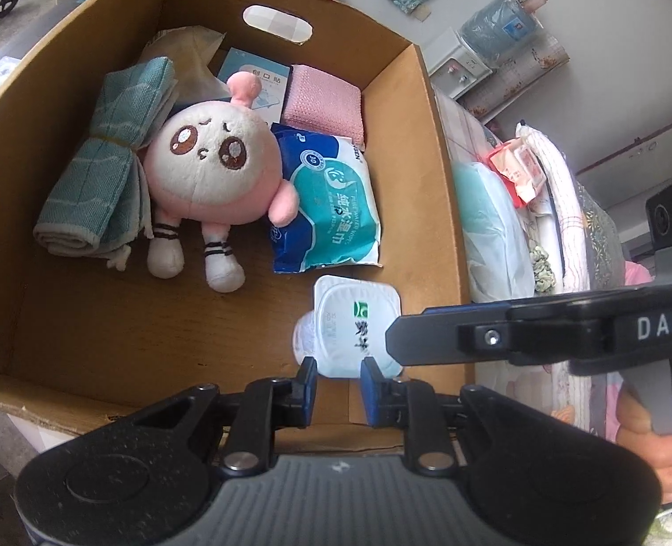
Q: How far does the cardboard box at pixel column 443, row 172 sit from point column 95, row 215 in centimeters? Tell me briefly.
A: Close to 22.4 centimetres.
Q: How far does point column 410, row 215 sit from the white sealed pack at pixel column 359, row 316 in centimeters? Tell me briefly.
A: Close to 8.6 centimetres.
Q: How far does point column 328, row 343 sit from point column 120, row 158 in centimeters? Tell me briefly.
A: Close to 17.2 centimetres.
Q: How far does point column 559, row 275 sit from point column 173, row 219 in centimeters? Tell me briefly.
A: Close to 62.5 centimetres.
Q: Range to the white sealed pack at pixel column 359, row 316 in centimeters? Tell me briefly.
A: Maybe 20.3 centimetres.
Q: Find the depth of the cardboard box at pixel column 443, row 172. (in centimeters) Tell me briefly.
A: 21.6 centimetres from the camera.
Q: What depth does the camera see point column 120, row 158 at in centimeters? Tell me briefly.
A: Roughly 16.2 centimetres from the viewpoint.
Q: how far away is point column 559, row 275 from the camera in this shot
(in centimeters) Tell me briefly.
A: 52.5 centimetres, roughly.
